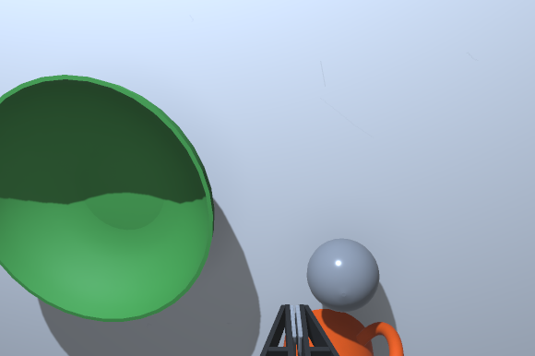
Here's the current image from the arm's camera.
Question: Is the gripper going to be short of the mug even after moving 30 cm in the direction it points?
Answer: No.

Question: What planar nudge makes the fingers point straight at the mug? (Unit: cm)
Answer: Right: 6.0 cm; down: 13.1 cm.

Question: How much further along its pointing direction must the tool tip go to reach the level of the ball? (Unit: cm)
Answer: 11.1 cm.

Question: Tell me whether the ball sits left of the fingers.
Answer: No.

